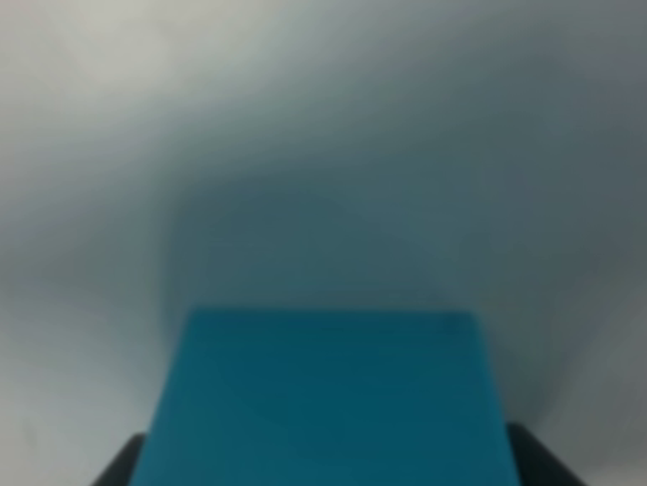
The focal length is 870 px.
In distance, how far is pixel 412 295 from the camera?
121 mm

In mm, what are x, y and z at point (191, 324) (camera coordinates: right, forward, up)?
(-18, 121, -11)

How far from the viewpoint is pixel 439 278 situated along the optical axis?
0.393 feet

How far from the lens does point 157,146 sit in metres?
0.113

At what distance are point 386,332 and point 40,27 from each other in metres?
0.060

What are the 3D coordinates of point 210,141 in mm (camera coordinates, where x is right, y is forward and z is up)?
(-15, 113, 13)

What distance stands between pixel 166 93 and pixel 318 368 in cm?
4.0

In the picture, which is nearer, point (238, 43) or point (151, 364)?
point (238, 43)

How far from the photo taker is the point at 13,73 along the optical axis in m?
0.110

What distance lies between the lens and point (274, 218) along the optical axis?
11.7 cm

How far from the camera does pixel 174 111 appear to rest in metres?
0.111

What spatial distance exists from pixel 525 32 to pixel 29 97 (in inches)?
2.46

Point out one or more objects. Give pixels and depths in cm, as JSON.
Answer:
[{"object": "blue cube", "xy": [327, 446], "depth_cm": 10.0}]

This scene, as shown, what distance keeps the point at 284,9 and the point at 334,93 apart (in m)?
0.012

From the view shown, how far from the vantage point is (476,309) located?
12.2 cm

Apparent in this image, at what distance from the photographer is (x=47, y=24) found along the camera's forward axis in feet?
0.352
